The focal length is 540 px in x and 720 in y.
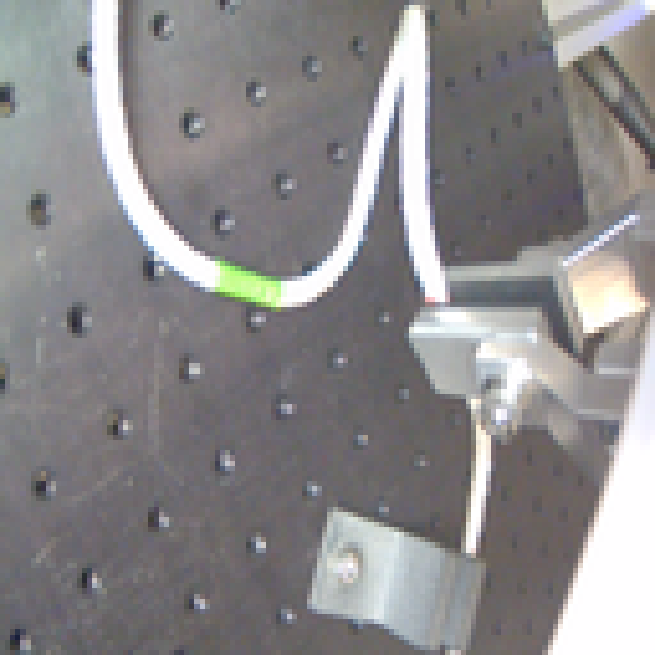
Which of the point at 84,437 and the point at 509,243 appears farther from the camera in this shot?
the point at 509,243

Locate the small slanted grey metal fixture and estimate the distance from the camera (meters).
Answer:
(396,575), 0.201 meters

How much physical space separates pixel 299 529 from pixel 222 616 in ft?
0.113

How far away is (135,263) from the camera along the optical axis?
0.145m

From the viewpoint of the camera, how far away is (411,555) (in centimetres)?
19.8

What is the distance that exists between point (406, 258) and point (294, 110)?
63 mm

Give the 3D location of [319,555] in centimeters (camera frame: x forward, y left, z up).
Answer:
(18.6, 0.2, -5.9)

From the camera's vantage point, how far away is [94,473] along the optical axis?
0.139 meters

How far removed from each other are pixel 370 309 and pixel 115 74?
108 mm

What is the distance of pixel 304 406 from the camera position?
0.181 meters

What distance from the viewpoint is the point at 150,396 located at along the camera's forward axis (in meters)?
0.149

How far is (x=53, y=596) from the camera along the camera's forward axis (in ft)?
0.430

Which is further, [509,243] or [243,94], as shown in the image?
[509,243]

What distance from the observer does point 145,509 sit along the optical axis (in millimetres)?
148

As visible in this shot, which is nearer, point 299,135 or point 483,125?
point 299,135

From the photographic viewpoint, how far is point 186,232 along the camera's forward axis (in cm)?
15.5

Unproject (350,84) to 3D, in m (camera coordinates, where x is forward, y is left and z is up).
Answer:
(0.191, -0.010, 0.067)

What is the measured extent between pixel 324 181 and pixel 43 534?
0.122 m

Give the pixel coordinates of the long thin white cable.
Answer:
(411,191)
